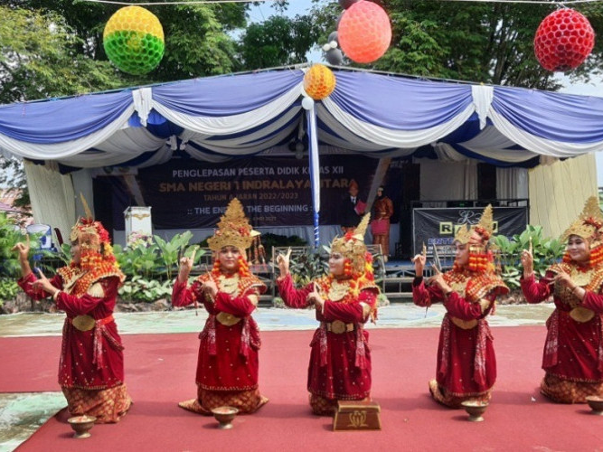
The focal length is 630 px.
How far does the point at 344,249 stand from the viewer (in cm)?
402

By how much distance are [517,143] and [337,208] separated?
4271 millimetres

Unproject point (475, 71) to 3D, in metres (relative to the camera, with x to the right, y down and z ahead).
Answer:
(4.54, -4.03, 16.49)

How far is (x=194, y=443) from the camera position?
12.0 ft

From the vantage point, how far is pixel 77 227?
13.3 ft

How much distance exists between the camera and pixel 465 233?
4.19m

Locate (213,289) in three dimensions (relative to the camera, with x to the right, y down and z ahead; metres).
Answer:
(-0.55, 0.40, 3.94)

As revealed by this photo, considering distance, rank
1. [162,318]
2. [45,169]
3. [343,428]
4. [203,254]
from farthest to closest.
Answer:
1. [45,169]
2. [203,254]
3. [162,318]
4. [343,428]

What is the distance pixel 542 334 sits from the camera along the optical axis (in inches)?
273

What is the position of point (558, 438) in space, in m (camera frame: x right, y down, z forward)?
(1.50, 1.25, 3.70)

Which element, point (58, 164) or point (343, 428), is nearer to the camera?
point (343, 428)

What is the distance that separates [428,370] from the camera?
540cm

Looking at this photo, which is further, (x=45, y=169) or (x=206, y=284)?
(x=45, y=169)

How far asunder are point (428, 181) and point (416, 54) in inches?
157

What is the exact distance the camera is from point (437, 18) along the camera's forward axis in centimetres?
1620

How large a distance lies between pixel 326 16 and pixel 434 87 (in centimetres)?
968

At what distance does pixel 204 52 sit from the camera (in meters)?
16.5

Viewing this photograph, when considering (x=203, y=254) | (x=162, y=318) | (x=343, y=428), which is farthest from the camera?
(x=203, y=254)

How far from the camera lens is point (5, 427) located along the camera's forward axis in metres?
3.96

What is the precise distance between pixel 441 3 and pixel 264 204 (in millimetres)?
7573

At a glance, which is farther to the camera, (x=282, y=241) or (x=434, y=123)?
(x=282, y=241)

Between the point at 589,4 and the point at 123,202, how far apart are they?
12069 millimetres

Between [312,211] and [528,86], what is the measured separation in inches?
339
